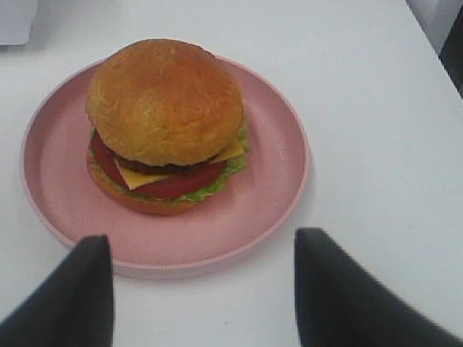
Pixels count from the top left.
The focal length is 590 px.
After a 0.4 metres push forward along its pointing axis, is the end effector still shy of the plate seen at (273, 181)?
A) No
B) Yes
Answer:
A)
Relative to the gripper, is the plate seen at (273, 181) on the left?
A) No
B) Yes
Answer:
A)
